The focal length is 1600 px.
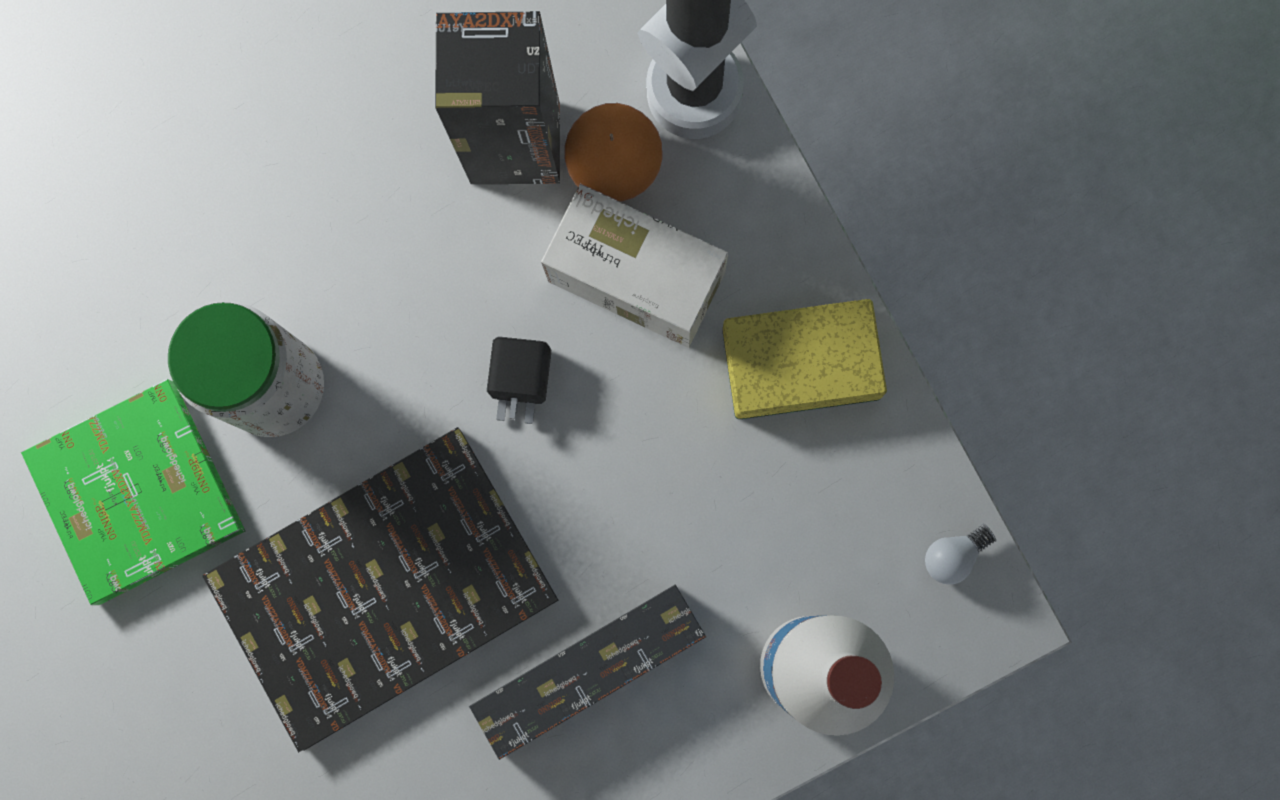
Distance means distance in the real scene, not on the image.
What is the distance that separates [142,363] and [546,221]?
0.336m

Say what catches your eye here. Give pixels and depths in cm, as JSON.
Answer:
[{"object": "bottle", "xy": [828, 673], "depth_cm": 92.6}, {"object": "box", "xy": [587, 672], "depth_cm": 117.7}]

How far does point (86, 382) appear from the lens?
1.253m

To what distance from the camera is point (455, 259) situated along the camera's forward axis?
49.61 inches

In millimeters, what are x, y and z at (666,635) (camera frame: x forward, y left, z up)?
(1179, -20, -174)

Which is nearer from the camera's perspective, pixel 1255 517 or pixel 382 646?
pixel 382 646

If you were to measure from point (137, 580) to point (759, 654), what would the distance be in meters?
0.475

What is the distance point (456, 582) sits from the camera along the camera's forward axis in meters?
1.208

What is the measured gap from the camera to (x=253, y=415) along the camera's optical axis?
1130 millimetres

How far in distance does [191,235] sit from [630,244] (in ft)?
1.176

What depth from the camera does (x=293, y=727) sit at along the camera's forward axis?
1.195 m

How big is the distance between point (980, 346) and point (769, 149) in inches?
28.18

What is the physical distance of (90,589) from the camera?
121.0 centimetres

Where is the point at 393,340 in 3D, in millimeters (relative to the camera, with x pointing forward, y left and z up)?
(1252, 193, 47)

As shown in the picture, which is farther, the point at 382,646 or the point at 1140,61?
the point at 1140,61

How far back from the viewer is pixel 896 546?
1.223 metres

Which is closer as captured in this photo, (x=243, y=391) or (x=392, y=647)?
(x=243, y=391)

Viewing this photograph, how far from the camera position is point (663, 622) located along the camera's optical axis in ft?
3.873
